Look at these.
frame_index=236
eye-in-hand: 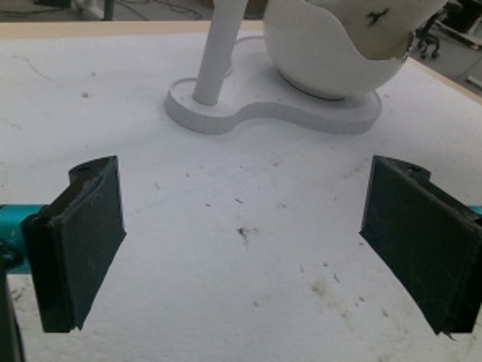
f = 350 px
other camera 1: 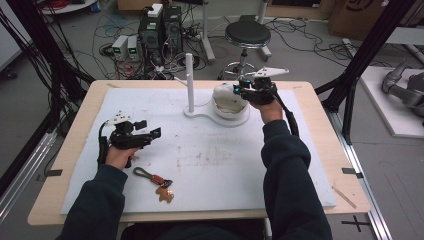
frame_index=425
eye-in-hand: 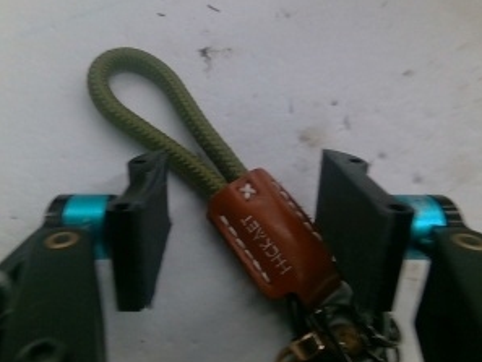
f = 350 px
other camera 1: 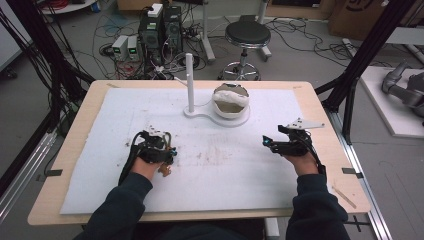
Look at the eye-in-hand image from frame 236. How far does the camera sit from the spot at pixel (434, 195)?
roughly 0.083 m
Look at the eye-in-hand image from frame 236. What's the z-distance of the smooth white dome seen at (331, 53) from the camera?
roughly 0.290 m
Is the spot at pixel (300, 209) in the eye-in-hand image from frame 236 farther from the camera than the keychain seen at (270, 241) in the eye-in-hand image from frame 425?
yes
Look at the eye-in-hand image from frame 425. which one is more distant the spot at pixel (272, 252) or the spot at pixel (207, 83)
the spot at pixel (207, 83)
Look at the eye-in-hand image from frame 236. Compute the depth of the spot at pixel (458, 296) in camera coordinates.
roughly 0.075 m
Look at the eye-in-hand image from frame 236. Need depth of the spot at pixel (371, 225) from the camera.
roughly 0.109 m
